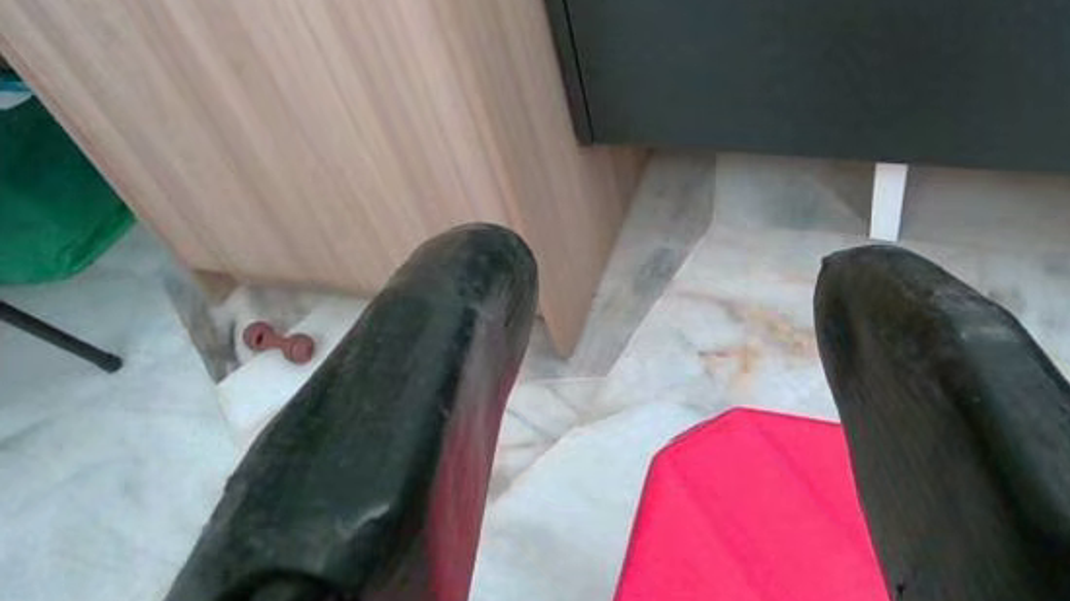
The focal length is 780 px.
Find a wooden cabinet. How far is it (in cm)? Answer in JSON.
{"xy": [251, 34], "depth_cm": 72.5}
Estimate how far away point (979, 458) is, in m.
0.062
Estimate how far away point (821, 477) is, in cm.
37.0
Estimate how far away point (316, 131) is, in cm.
80.3
